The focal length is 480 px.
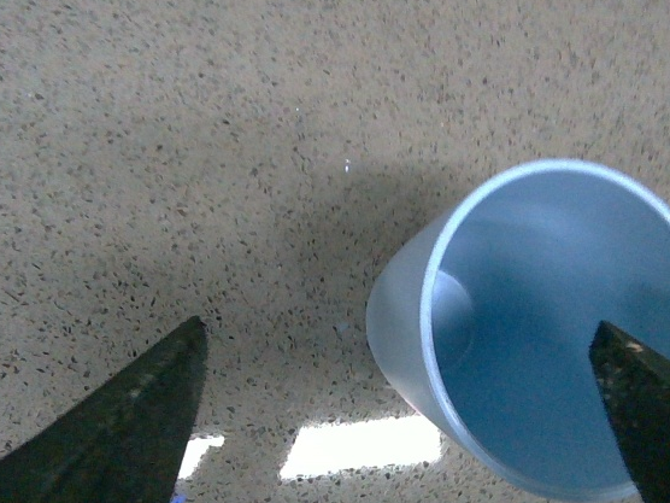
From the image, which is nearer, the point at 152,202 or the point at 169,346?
the point at 169,346

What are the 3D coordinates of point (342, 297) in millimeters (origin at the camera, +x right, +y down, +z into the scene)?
(3, 20, 206)

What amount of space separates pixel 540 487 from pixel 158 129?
0.617ft

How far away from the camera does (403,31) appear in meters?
0.232

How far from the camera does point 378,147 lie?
220 mm

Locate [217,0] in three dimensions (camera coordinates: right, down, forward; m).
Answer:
(-0.054, -0.114, 0.219)

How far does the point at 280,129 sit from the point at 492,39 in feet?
0.394

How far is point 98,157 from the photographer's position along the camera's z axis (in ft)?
0.653

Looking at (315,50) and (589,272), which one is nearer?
(589,272)

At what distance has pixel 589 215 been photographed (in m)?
0.124

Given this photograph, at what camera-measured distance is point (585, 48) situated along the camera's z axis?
0.249 m

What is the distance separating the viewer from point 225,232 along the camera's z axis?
20.2cm

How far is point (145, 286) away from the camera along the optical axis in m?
0.194

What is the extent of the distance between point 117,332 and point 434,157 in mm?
155

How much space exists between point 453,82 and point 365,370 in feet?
0.469

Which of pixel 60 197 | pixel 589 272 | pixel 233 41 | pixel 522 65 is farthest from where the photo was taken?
pixel 522 65

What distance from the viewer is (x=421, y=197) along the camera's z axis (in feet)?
0.720

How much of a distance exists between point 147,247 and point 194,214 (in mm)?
23

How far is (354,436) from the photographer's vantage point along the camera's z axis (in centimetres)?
19.8

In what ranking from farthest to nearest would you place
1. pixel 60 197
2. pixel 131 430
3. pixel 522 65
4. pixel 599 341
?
1. pixel 522 65
2. pixel 60 197
3. pixel 599 341
4. pixel 131 430

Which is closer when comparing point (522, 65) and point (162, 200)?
point (162, 200)

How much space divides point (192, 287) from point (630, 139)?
229mm

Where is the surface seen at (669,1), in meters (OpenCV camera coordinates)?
(0.190, -0.142, 0.264)
